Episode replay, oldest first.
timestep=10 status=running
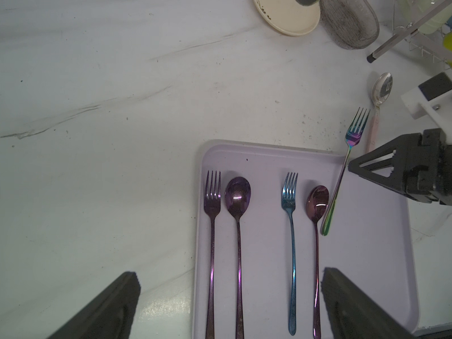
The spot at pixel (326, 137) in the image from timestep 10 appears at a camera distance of 14.0 inches.
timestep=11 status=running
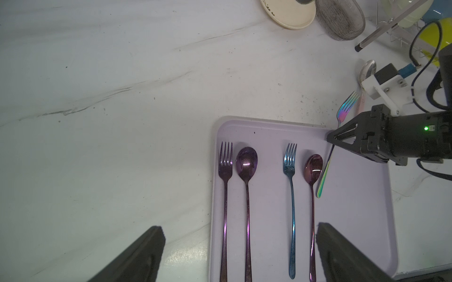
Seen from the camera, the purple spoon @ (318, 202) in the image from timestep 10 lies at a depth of 12.0 inches.
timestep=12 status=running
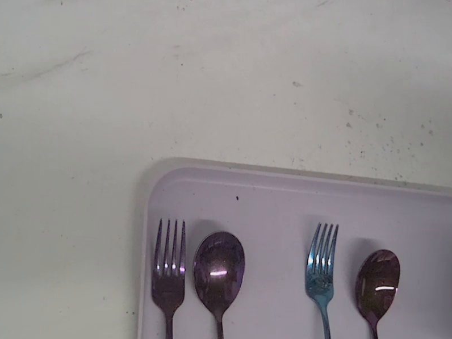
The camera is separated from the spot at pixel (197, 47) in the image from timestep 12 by 13.0 inches.
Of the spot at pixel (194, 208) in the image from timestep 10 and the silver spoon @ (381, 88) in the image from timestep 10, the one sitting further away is the silver spoon @ (381, 88) in the image from timestep 10.
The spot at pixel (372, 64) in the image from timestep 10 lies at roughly 17.0 inches from the camera.
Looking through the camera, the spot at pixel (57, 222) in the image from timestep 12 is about 9.7 inches away.
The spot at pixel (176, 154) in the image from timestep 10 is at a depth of 10.6 inches.
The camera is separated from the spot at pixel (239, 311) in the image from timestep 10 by 9.9 inches.
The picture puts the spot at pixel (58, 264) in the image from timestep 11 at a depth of 7.8 inches.
